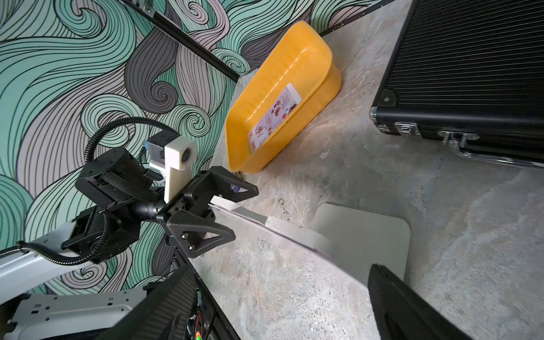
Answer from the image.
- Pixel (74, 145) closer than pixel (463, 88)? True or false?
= false
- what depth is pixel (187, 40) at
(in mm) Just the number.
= 731
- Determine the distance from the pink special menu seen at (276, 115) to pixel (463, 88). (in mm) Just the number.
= 397
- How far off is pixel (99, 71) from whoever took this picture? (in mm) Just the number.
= 591
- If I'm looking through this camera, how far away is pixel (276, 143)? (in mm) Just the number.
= 454
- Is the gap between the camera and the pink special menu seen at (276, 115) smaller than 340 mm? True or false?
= false
